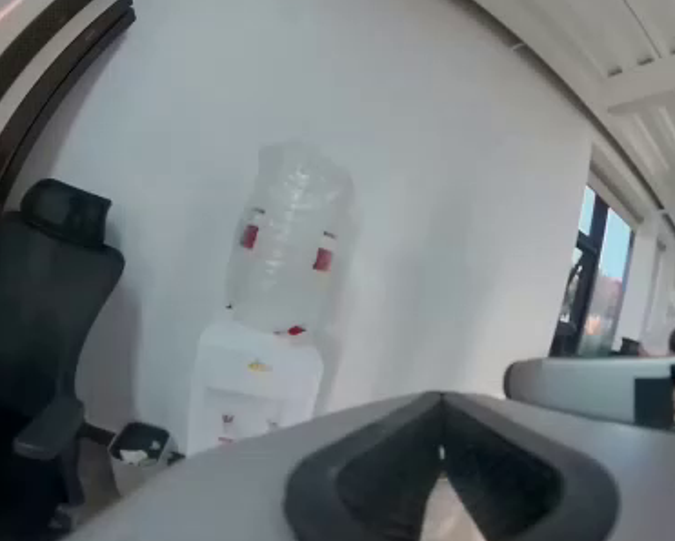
- which farther pixel <519, 142> or pixel <646, 303>: pixel <646, 303>
- farther object (pixel <286, 361> | pixel <368, 206>): pixel <368, 206>
- range to pixel <603, 88>: 105.6 cm
